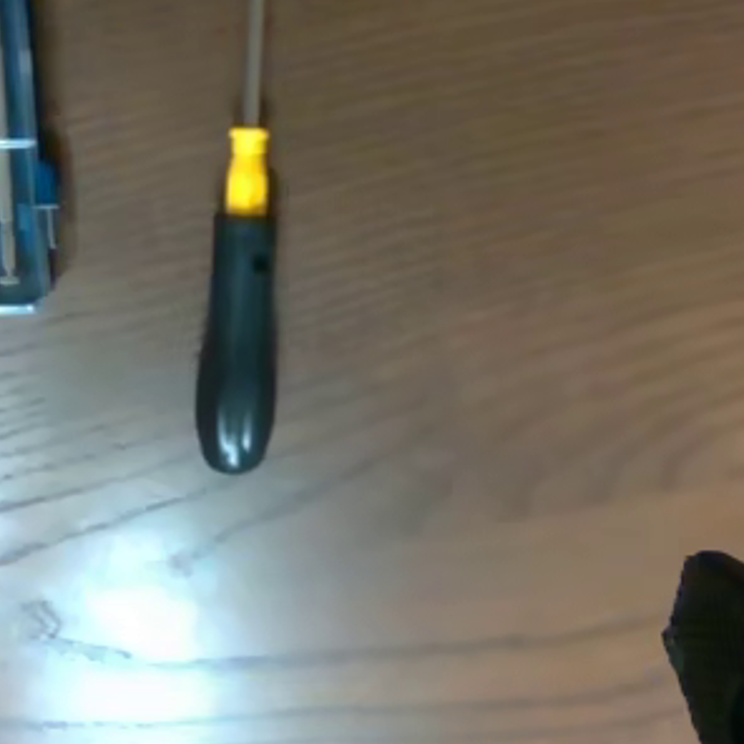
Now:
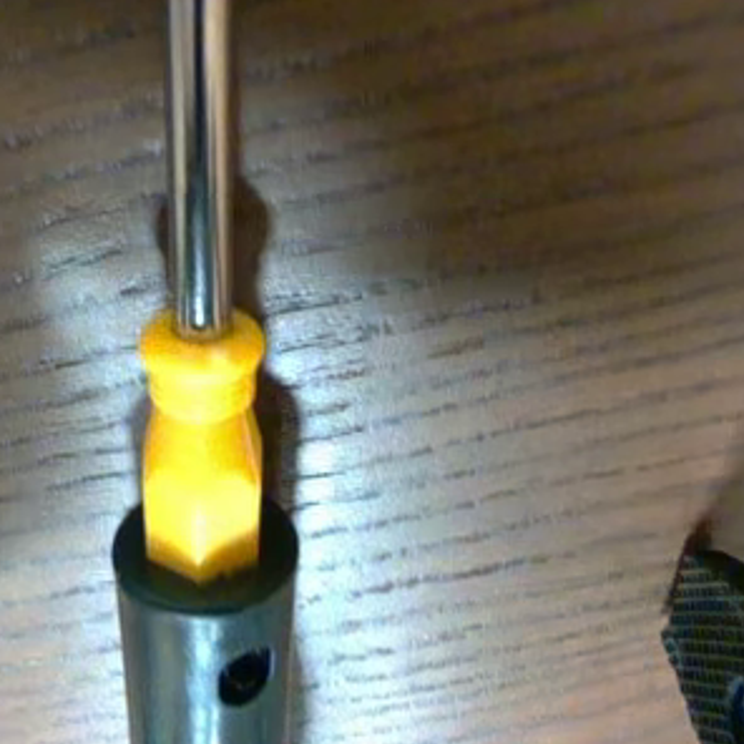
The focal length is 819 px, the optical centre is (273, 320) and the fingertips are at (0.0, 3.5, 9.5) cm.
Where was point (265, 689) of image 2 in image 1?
[267, 270]
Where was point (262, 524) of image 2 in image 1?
[268, 196]
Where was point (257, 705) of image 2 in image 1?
[265, 276]
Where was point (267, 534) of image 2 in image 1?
[270, 201]
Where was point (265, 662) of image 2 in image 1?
[267, 258]
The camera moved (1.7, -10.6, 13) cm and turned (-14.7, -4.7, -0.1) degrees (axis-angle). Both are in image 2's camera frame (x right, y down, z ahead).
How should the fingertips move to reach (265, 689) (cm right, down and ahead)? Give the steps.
In image 1: (267, 270)
Lens distortion: small
With the camera's turn undone = (267, 270) rotated by (14.7, 4.7, 0.1) degrees = (336, 50)
Disparity in y = 50 − 689 = -639 px
Pixels from centre = 50 − 320 = -270 px
Depth = (focal length × move down − pixels from centre × move ahead) / disparity = (819 × (-10.6) − (-270) × 13) / (-639) = (-8681.4 − (-3510)) / (-639) = -5171.4 / (-639) = 8.1 cm
Right of the camera = (x − centre x) × depth / focal length = (265 − 273) × 8.1 / 819 = -0.1 cm
Down from the camera = (y − centre y) × depth / focal length = (689 − 320) × 8.1 / 819 = 3.6 cm
Offset = (right, down, depth) − fingertips = (-0.1, 3.6, 8.1) − (0.0, 3.5, 9.5) = (-0.1, 0.1, -1.4) cm
Is that point where the fingertips would close? yes
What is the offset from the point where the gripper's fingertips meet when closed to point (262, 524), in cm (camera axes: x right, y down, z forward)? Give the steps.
In image 1: (268, 196)
Lens distortion: small
With the camera's turn undone = (268, 196) rotated by (14.7, 4.7, 0.1) degrees = (338, -34)
Disparity in y = -34 − 524 = -558 px
Pixels from centre = -34 − 320 = -354 px
Depth = (focal length × move down − pixels from centre × move ahead) / disparity = (819 × (-10.6) − (-354) × 13) / (-558) = (-8681.4 − (-4602)) / (-558) = -4079.4 / (-558) = 7.3 cm
Right of the camera = (x − centre x) × depth / focal length = (262 − 273) × 7.3 / 819 = -0.1 cm
Down from the camera = (y − centre y) × depth / focal length = (524 − 320) × 7.3 / 819 = 1.8 cm
Offset = (right, down, depth) − fingertips = (-0.1, 1.8, 7.3) − (0.0, 3.5, 9.5) = (-0.1, -1.7, -2.2) cm
Is that point where the fingertips would close? no
